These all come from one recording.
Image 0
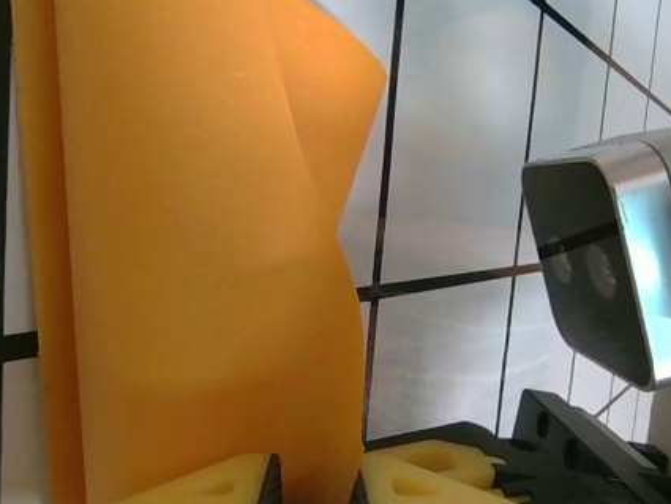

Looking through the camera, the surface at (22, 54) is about 8.4 cm away.
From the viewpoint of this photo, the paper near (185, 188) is 8.7 cm away.
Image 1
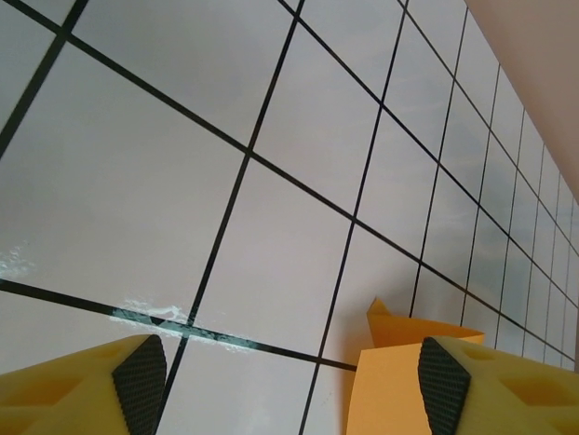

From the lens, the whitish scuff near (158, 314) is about 17.2 cm away.
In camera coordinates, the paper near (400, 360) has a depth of 24.9 cm.
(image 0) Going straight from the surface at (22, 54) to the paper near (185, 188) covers 2.9 cm.
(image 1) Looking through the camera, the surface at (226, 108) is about 20.0 cm away.
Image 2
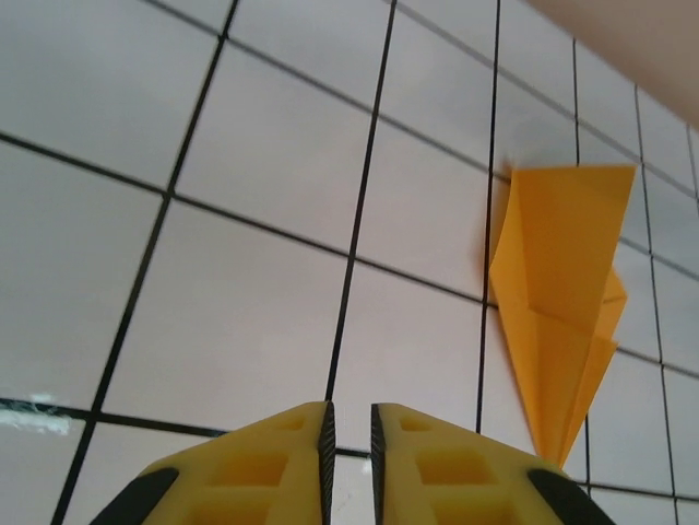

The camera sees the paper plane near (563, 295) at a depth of 28.1 cm.
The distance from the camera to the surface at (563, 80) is 39.4 cm.
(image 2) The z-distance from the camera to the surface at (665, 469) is 32.8 cm.
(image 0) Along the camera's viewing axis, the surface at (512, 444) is 14.1 cm out.
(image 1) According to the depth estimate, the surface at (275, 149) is 22.2 cm from the camera.
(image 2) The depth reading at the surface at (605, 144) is 40.2 cm.
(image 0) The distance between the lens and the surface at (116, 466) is 9.4 cm.
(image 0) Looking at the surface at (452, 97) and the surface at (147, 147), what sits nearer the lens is the surface at (147, 147).
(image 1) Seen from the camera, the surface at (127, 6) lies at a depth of 16.7 cm.
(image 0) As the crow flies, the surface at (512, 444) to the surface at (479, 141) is 10.2 cm.
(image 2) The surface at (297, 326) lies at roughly 21.7 cm from the camera.
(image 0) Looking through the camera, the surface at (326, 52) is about 13.5 cm away.
